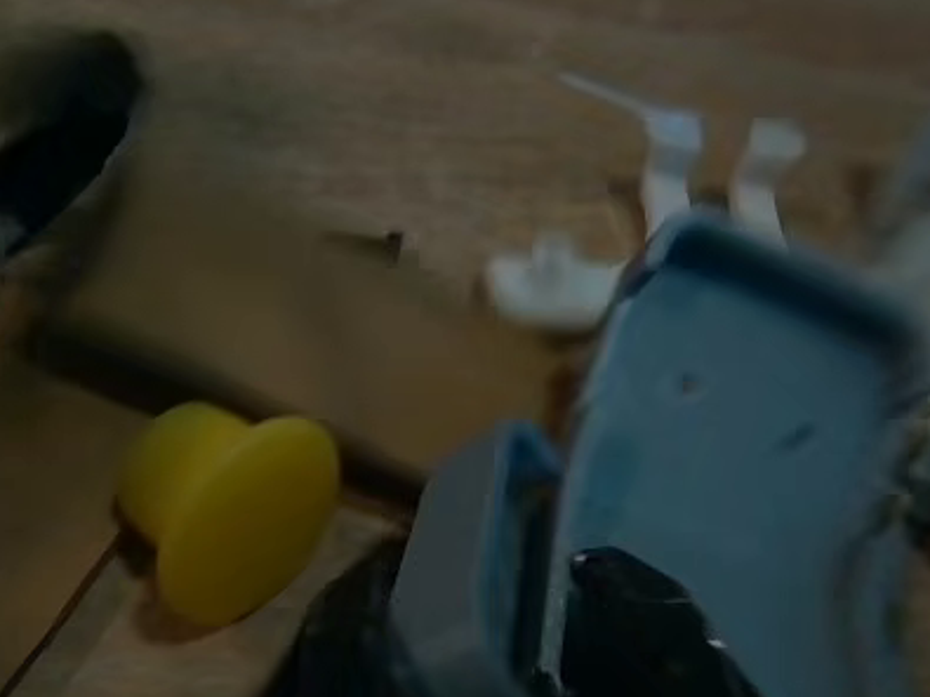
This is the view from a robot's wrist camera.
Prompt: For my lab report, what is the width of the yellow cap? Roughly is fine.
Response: 0.03 meters

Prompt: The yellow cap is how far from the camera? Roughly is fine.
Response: 0.12 meters

